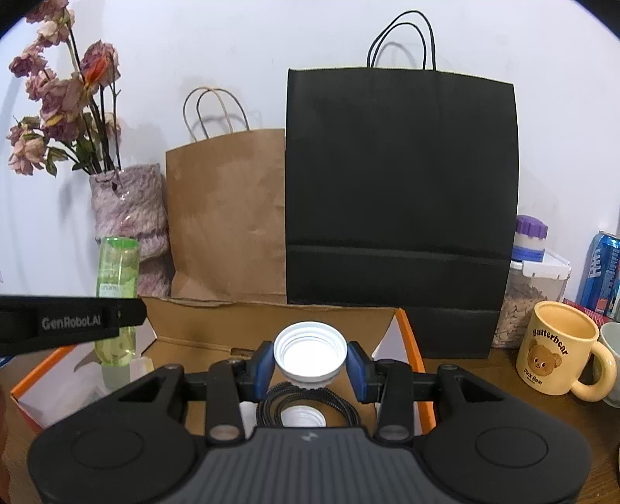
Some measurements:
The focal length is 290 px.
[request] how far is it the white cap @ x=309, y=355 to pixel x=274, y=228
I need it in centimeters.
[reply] 25 centimeters
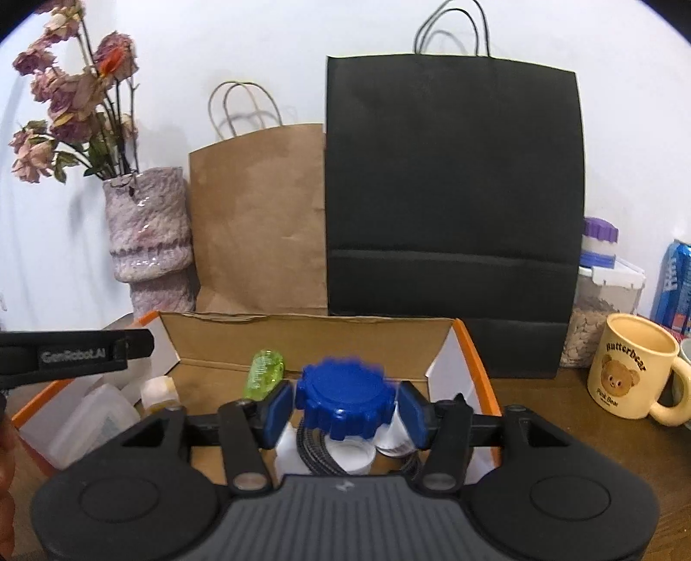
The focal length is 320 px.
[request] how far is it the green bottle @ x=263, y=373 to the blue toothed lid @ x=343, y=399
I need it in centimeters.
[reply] 16 centimeters
